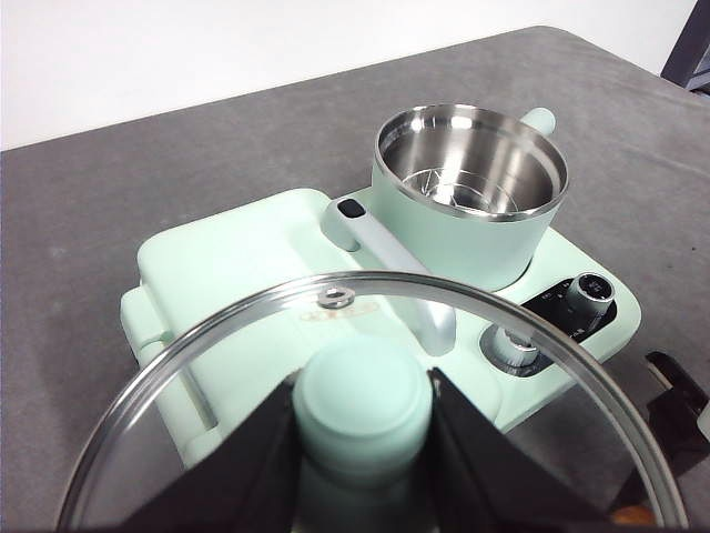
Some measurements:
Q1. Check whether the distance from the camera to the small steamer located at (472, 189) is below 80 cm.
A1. yes

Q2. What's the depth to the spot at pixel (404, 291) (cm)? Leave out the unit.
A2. 19.0

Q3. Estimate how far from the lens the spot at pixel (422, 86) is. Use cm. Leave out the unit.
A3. 78.8

